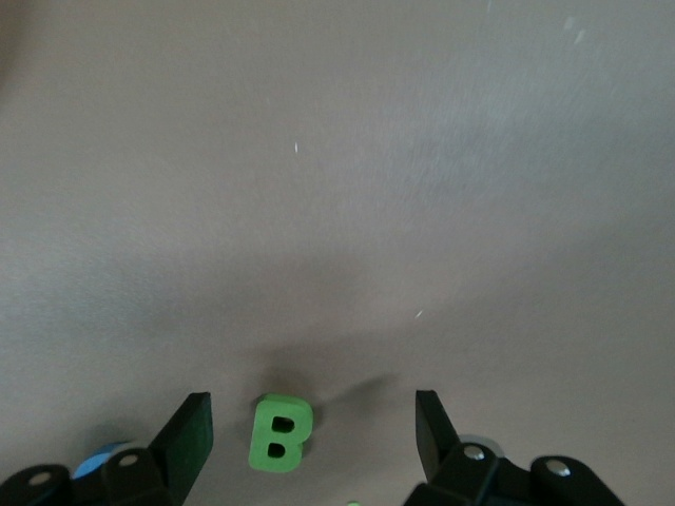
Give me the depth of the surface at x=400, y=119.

Roughly 0.170 m from the viewpoint.

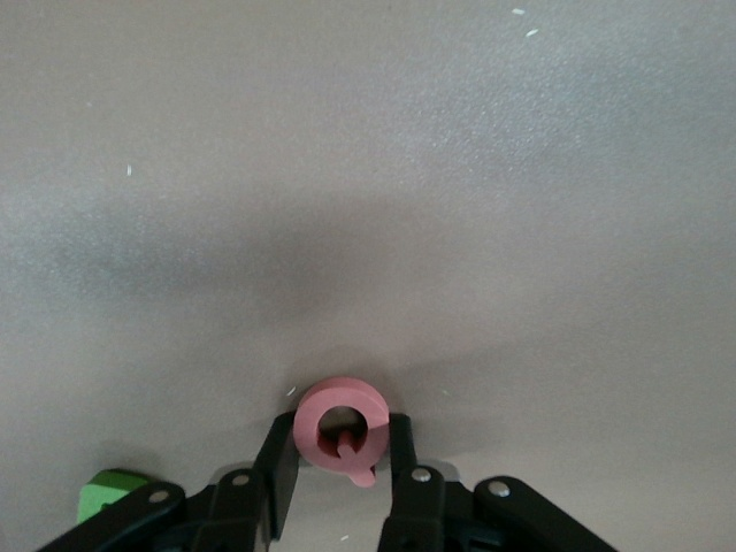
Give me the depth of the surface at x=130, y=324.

Roughly 0.146 m from the viewpoint.

